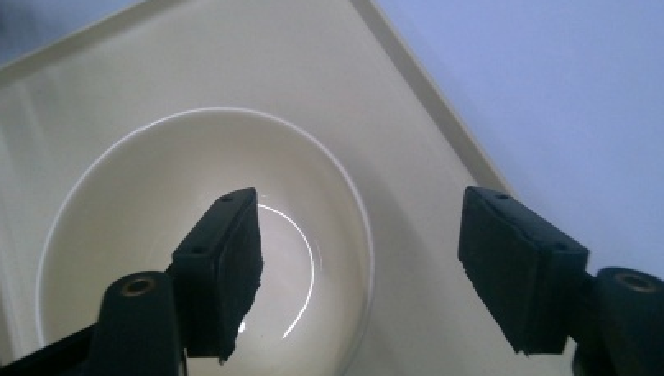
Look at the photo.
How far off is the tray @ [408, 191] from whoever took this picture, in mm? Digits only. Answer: 190
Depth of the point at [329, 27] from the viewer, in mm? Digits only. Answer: 223
